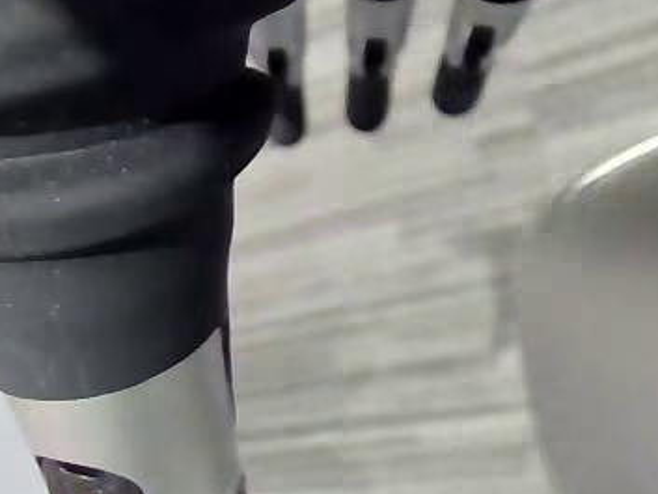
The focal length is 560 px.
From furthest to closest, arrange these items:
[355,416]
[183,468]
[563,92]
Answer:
1. [355,416]
2. [563,92]
3. [183,468]

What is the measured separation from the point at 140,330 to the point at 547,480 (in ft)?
1.889

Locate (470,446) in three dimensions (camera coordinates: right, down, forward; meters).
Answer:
(0.139, 0.196, 0.577)

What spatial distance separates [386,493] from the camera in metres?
0.613

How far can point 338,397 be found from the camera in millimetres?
625

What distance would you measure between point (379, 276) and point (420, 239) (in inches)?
2.34

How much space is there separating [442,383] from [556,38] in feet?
1.160

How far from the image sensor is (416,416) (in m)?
0.595

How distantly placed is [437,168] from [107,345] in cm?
52.6

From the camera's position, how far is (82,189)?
52mm

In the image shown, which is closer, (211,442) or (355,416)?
(211,442)

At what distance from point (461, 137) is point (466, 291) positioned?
15.4 centimetres

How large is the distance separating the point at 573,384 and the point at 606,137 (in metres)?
0.230

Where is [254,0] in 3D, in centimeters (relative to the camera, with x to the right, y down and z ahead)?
(-0.8, -2.5, 5.5)

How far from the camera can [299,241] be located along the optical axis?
2.054 ft

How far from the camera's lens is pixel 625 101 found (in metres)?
0.500

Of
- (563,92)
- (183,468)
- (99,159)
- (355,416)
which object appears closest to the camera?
(99,159)

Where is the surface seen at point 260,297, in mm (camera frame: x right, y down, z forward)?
(-80, 56, 650)

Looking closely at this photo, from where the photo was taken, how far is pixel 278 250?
0.636 m

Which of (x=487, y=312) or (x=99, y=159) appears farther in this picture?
(x=487, y=312)

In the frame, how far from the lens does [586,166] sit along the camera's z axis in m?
0.517

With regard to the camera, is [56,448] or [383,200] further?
[383,200]

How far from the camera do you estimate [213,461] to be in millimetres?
85
